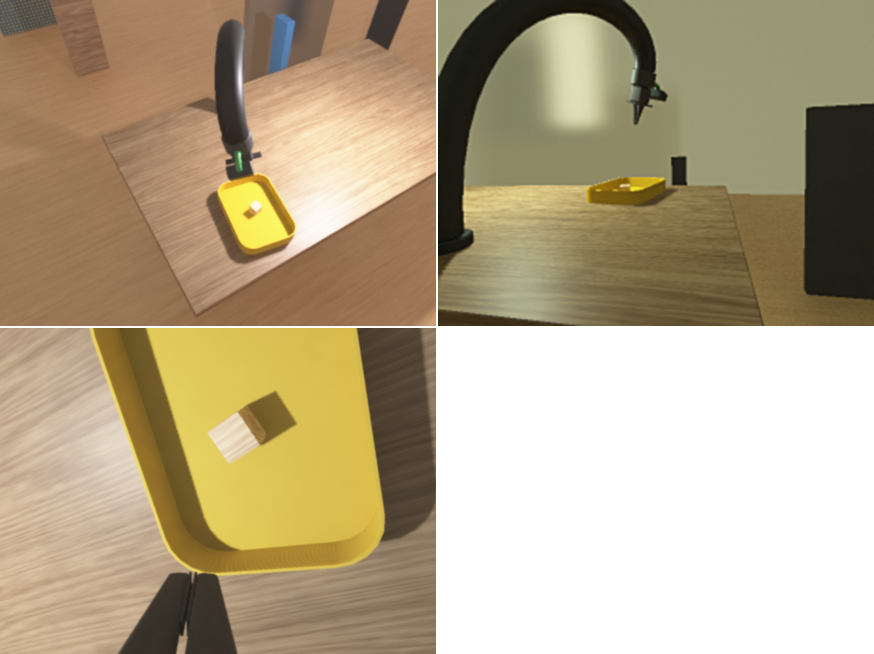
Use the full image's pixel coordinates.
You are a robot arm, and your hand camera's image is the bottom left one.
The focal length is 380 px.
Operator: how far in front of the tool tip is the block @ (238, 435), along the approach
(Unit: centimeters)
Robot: 19.0
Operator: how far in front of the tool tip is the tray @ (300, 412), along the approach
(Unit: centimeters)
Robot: 20.7
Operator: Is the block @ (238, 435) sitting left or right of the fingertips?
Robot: right
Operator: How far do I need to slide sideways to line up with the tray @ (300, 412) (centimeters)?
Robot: right: 6.2
